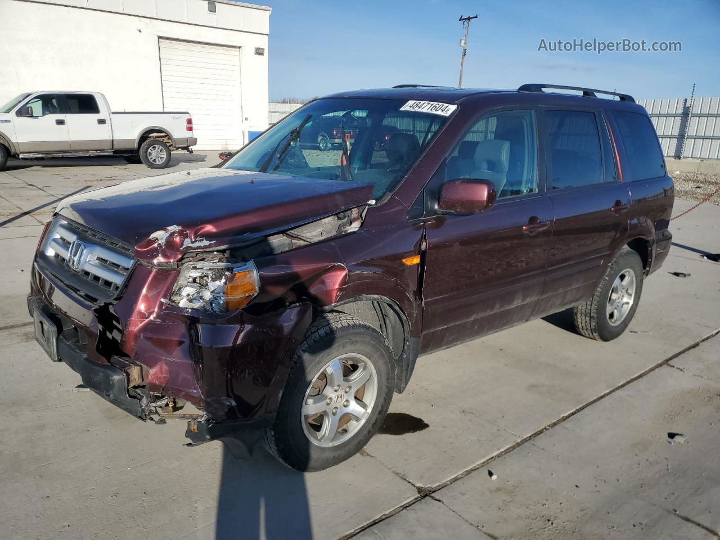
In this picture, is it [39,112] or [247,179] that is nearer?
[247,179]

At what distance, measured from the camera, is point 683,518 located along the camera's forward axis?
280 cm

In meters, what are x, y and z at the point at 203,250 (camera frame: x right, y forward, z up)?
(-0.68, 2.47, 0.09)

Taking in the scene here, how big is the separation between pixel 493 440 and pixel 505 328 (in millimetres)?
934

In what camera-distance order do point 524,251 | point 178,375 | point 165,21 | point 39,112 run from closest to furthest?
point 178,375 → point 524,251 → point 39,112 → point 165,21

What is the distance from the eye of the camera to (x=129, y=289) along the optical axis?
2535mm

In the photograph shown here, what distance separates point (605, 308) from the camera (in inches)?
190

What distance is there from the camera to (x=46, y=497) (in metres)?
2.71

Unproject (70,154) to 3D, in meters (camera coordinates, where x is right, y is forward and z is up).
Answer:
(-7.52, 14.64, 3.00)

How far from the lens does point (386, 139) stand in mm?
3574

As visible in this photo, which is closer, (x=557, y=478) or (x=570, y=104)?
(x=557, y=478)

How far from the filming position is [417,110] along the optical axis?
3.61 metres

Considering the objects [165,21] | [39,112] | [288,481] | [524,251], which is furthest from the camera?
[165,21]

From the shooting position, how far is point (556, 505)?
2854 millimetres

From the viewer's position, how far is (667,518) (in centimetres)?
280

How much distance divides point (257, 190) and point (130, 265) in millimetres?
781

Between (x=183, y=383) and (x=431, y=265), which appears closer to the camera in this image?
(x=183, y=383)

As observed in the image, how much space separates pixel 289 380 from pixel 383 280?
0.73 m

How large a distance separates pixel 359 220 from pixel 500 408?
1.71m

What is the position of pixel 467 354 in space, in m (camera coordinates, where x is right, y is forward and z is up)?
(0.88, 4.64, -0.70)

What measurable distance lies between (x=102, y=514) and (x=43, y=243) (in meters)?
1.62

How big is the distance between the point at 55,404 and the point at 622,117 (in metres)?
4.83

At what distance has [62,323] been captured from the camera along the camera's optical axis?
2893mm
